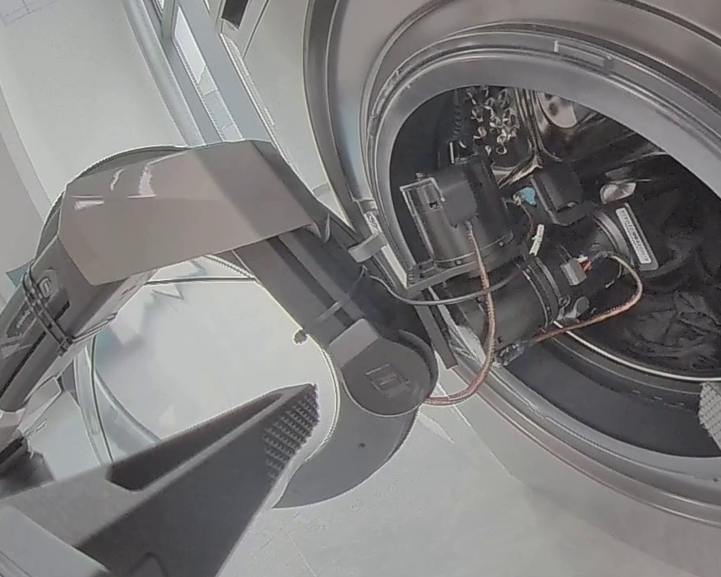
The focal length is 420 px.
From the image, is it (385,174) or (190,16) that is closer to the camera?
(385,174)

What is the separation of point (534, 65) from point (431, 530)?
74.0 centimetres

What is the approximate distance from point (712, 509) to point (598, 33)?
1.122 ft

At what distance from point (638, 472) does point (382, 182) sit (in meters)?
0.309

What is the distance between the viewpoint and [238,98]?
7.780 feet

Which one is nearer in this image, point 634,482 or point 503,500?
point 634,482

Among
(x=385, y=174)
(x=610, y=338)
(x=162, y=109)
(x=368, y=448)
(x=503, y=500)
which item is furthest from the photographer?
(x=162, y=109)

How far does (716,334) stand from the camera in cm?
26.3

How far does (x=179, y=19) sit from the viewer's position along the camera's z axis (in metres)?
2.839

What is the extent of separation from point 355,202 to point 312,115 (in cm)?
9.2

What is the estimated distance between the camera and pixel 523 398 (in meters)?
0.369

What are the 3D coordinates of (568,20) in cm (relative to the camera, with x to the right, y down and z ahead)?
(6.3, -8.6, 10.3)

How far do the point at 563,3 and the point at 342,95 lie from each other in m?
0.189

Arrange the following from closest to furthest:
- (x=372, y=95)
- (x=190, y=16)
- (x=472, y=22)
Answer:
(x=472, y=22), (x=372, y=95), (x=190, y=16)

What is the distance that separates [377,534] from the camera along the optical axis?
0.735 metres

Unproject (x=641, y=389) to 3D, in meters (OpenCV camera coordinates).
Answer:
(0.223, 0.097, 0.298)

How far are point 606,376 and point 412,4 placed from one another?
331 millimetres

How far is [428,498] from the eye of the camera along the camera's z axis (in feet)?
2.407

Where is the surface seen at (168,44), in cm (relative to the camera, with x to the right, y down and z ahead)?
(-178.0, -191.3, 320.5)

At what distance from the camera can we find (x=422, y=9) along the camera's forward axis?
0.155 meters

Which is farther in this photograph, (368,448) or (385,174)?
(368,448)

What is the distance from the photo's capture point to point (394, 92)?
0.685 ft

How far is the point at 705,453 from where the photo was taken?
0.205 meters
